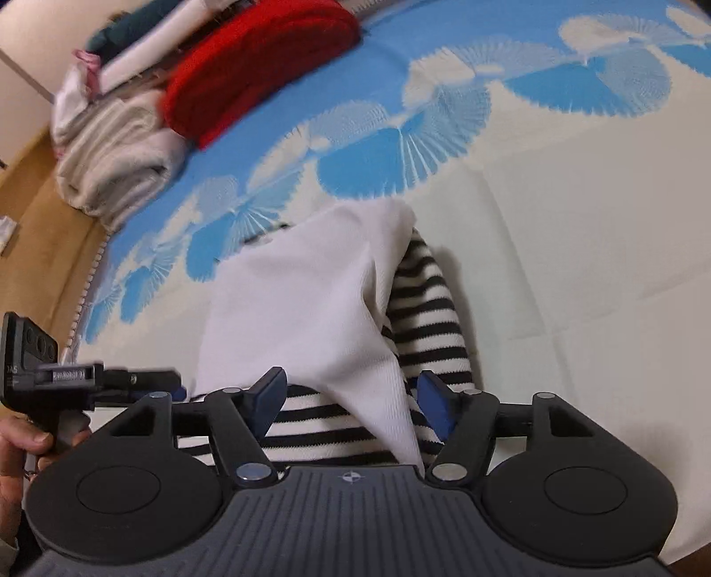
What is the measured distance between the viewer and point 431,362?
0.213 m

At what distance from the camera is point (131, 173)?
2.861 ft

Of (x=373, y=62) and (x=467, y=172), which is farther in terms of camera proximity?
(x=373, y=62)

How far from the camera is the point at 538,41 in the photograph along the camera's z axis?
0.352 meters

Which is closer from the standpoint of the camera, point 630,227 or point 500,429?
point 500,429

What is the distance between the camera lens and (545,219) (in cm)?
24.3

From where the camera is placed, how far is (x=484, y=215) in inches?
10.90

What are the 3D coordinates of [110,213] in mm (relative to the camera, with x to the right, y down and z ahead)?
(-935, -330, 1003)

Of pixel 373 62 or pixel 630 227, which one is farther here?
pixel 373 62

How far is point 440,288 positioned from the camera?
231mm

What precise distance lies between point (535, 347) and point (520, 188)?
0.151m

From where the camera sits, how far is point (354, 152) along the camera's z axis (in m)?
0.432

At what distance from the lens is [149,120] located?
0.785 meters

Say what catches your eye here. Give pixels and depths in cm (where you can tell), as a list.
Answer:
- red garment (258,67): 68.6 cm
- striped garment (427,320)

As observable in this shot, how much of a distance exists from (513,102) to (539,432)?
0.403 m

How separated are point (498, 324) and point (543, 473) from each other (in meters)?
0.192

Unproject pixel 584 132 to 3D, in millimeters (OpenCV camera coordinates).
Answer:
(242, -173, 251)

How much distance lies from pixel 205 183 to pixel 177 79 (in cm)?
37.3
